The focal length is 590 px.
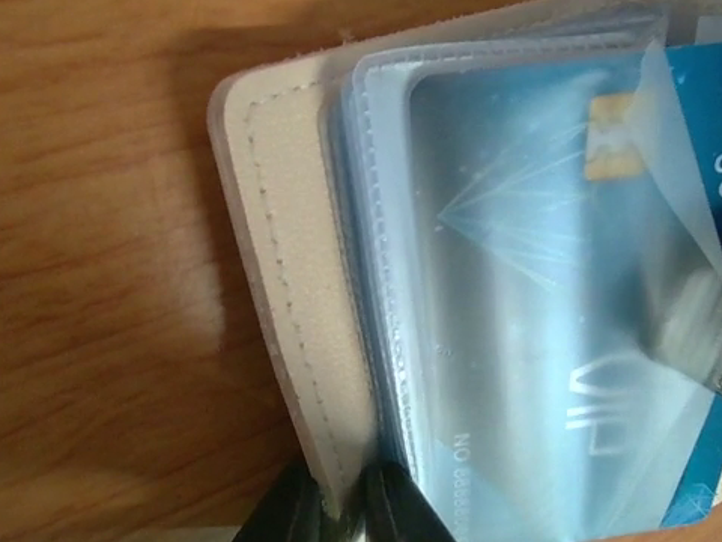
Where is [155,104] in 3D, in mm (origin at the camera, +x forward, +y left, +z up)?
(64, 23, 18)

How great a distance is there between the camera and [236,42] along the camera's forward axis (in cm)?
6.7

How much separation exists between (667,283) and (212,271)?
0.213ft

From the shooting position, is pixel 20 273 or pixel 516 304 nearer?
pixel 20 273

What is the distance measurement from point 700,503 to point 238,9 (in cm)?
11.8

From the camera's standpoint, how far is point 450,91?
72 mm

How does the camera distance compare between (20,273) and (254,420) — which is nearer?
(20,273)

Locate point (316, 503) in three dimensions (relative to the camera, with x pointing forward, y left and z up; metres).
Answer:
(0.083, 0.006, -0.033)

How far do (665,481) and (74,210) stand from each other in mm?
107

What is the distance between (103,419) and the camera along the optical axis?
71 mm

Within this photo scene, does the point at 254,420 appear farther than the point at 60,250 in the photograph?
Yes

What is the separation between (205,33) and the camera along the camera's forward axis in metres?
0.07

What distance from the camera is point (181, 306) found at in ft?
0.24

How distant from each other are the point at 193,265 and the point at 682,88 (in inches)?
2.61

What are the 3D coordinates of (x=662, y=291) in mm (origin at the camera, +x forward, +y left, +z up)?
(88, -44, -3)

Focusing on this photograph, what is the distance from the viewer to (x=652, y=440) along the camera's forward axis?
10.2 centimetres

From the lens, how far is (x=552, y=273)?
0.09 meters

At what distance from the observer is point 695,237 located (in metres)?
0.09

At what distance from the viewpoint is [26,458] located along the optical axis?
0.220ft

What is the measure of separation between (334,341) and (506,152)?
0.109 ft
